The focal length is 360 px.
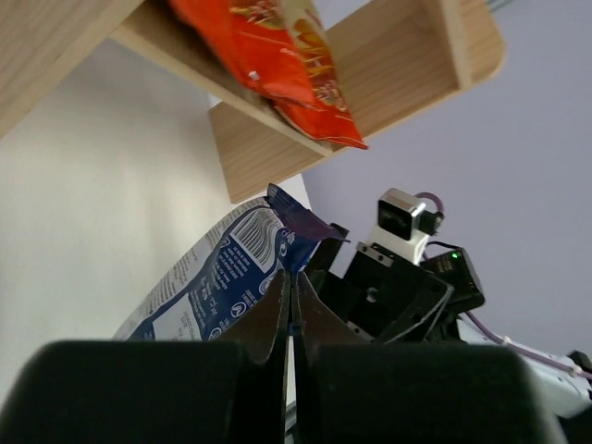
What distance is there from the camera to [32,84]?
0.28m

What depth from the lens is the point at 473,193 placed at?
84.6 cm

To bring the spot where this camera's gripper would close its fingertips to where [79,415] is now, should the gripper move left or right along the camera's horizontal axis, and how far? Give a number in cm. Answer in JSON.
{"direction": "left", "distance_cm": 1.6}

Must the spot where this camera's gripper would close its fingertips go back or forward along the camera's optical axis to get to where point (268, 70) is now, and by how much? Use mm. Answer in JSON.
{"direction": "forward", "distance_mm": 178}

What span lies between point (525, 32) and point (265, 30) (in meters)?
0.78

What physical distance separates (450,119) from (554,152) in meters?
0.23

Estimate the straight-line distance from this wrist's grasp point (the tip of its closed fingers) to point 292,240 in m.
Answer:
0.01

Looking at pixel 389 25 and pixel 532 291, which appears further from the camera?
pixel 532 291

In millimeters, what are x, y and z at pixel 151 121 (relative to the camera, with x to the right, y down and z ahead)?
(-228, -162, 558)

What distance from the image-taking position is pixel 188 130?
0.63 meters

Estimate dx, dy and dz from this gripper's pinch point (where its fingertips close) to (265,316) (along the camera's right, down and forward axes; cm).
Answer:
(-0.6, 0.3, -6.0)

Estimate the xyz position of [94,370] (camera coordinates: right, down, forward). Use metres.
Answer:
(-0.018, 0.013, 0.032)

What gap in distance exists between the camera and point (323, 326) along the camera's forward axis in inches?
3.30

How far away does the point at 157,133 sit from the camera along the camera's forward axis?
56.3 centimetres

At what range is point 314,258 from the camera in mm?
372

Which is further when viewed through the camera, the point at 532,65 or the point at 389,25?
the point at 532,65

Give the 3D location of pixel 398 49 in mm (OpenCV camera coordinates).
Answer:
(148, -259, 526)

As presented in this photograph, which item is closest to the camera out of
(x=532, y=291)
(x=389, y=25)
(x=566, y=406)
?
(x=566, y=406)

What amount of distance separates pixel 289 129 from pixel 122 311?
11.59 inches

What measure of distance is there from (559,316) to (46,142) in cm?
94.8

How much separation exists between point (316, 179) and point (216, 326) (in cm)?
91.0

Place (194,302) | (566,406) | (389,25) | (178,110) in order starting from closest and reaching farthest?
1. (194,302)
2. (566,406)
3. (389,25)
4. (178,110)

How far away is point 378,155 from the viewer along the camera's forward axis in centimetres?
96.3

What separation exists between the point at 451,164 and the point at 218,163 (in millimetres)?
560

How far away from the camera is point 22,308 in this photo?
12.82 inches

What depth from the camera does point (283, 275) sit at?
12.9cm
